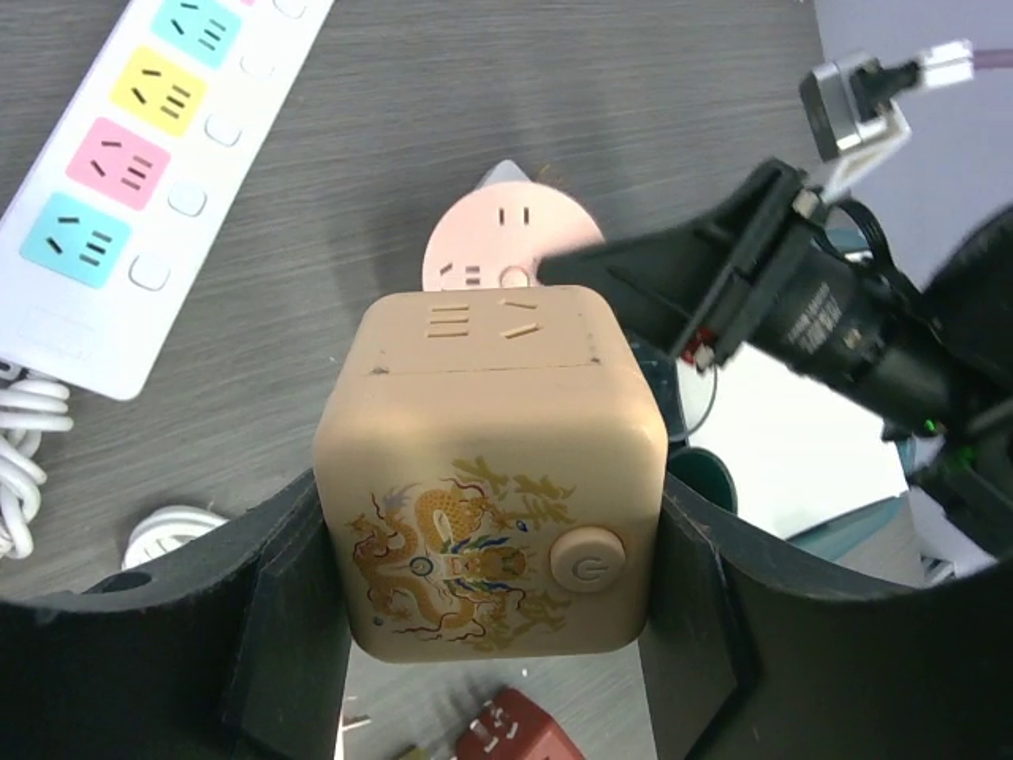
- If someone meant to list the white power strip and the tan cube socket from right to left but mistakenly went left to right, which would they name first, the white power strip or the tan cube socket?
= the white power strip
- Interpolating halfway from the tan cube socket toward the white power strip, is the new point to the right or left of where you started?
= left
